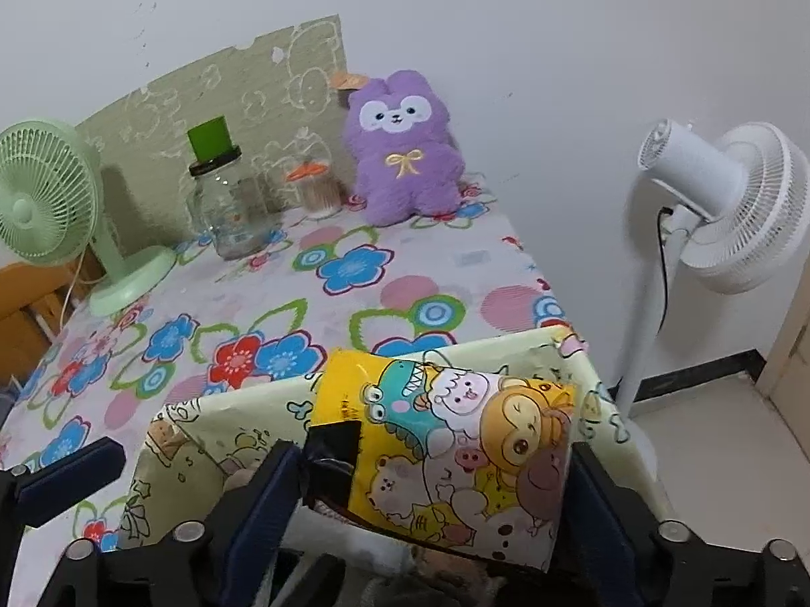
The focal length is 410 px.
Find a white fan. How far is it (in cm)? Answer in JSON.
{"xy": [721, 203], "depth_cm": 46.1}
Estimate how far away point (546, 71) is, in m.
0.51
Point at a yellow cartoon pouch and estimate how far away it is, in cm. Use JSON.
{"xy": [454, 451], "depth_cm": 9.9}
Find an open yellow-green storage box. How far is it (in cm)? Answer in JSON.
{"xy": [219, 417], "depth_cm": 16.6}
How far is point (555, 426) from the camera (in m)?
0.10
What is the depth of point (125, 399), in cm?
32.6
